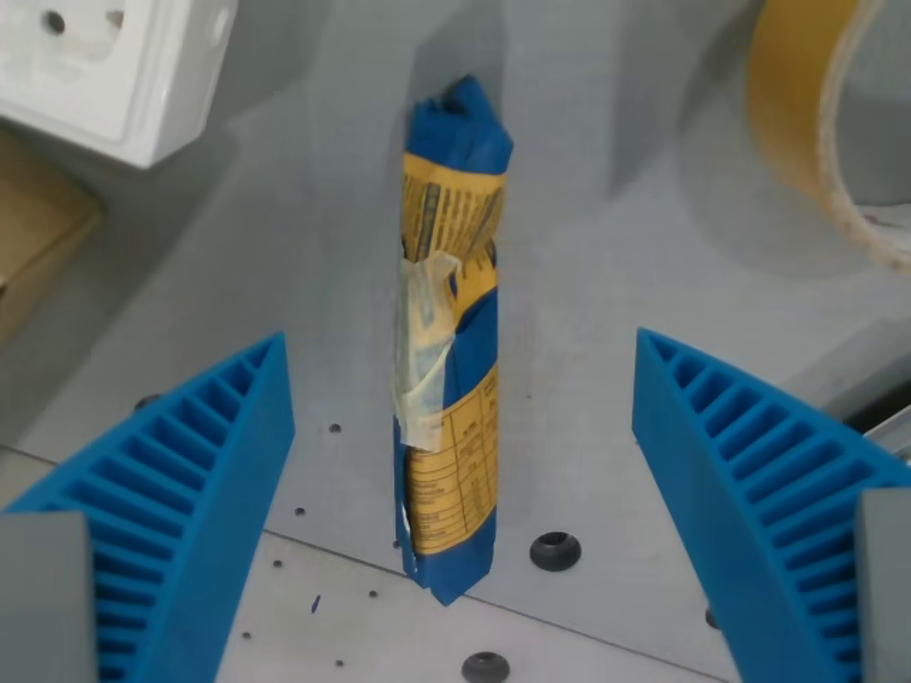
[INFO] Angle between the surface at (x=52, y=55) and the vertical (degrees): 35
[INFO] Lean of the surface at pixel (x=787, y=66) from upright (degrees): 0
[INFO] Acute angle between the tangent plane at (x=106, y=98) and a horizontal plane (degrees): 6
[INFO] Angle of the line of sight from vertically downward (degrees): 26
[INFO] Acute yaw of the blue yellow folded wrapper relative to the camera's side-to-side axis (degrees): 90
